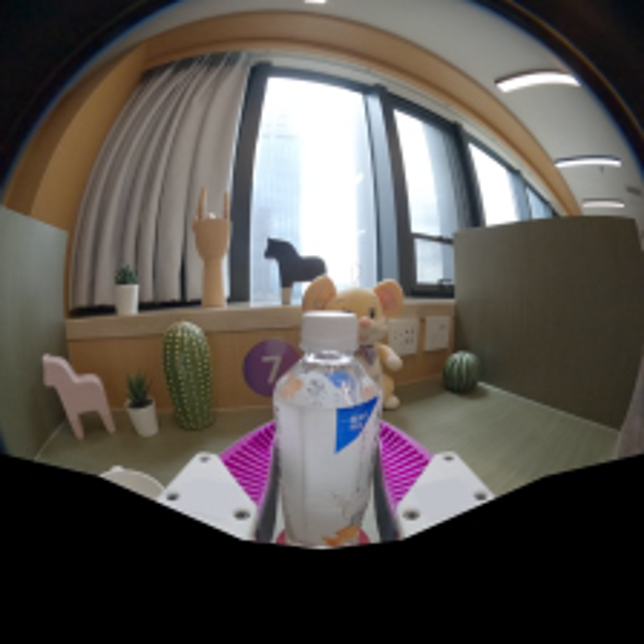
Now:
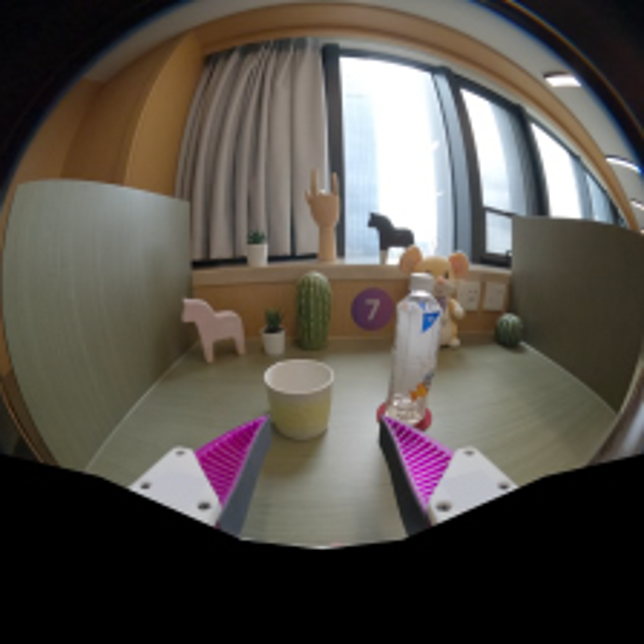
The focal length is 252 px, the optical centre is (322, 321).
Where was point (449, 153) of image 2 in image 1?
[374, 179]
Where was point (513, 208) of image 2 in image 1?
[444, 232]
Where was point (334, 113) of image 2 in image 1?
[249, 135]
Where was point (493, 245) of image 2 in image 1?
[423, 277]
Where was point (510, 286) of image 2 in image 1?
[455, 317]
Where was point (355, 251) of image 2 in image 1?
[262, 294]
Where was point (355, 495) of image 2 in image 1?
out of view
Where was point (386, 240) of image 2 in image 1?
[289, 273]
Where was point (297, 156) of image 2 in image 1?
[196, 181]
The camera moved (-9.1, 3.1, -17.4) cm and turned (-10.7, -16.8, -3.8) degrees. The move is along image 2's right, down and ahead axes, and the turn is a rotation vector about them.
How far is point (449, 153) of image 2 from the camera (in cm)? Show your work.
Same point in image 1: (374, 179)
Lens distortion: too large to triangulate
Estimated depth ≈ 109.1 cm
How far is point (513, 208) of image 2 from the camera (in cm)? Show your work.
Same point in image 1: (444, 232)
Lens distortion: too large to triangulate
Estimated depth ≈ 115.4 cm
